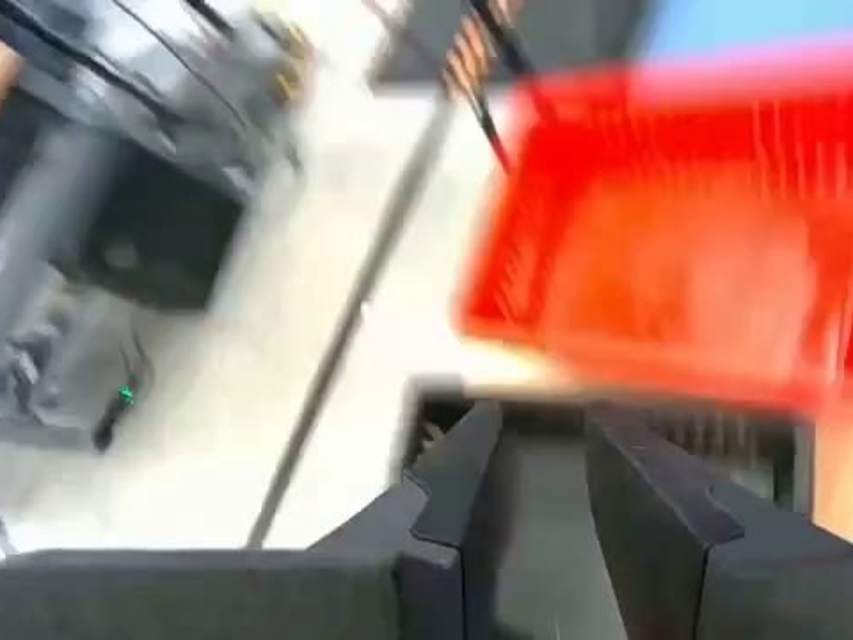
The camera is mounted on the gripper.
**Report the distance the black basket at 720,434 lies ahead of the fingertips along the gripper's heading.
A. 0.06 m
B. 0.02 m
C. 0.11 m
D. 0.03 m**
A

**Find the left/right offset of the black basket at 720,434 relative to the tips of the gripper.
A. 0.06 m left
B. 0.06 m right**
B

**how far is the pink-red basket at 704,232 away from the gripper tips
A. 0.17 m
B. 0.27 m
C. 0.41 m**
A

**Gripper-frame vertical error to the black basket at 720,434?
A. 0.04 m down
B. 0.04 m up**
A

